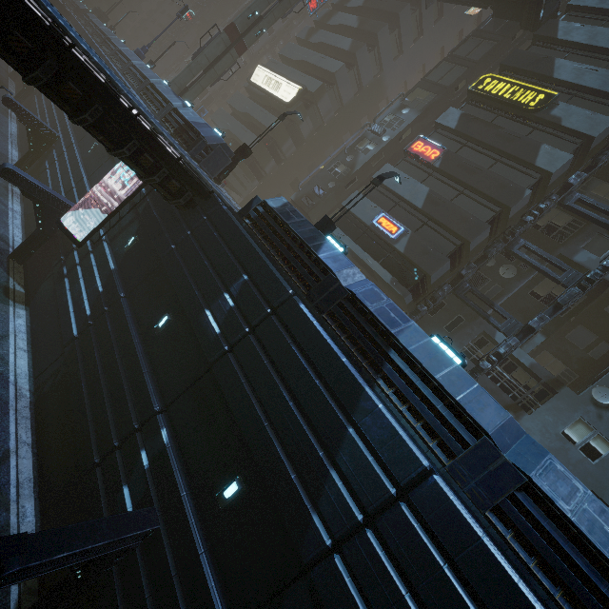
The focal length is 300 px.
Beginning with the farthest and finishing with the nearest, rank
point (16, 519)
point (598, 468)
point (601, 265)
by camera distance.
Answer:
point (601, 265), point (598, 468), point (16, 519)

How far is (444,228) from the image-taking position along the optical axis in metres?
19.2

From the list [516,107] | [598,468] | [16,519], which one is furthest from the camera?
[516,107]

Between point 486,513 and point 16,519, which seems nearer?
point 486,513

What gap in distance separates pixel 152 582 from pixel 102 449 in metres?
4.49

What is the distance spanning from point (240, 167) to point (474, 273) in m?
27.2

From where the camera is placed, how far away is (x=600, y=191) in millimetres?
18984

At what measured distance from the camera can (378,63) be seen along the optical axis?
116 feet

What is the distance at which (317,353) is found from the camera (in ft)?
28.3

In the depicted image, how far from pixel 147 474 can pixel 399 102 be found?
31.5 m

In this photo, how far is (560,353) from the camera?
20.3 m

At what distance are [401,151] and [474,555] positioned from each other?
27.8 m

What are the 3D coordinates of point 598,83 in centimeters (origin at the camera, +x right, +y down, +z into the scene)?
(1781, -1342, 1847)

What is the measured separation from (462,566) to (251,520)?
4862 mm

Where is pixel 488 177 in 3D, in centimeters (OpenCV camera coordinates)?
(1148, -792, 1898)

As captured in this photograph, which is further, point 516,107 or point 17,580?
point 516,107

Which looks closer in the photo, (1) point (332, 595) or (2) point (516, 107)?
(1) point (332, 595)

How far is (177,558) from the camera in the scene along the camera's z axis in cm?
802

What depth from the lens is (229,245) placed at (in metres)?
11.8

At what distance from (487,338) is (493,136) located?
1317cm

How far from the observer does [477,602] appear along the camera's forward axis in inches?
224

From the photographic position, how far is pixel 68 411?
1219 cm

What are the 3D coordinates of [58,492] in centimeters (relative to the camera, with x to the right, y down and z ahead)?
(-873, 667, 1080)
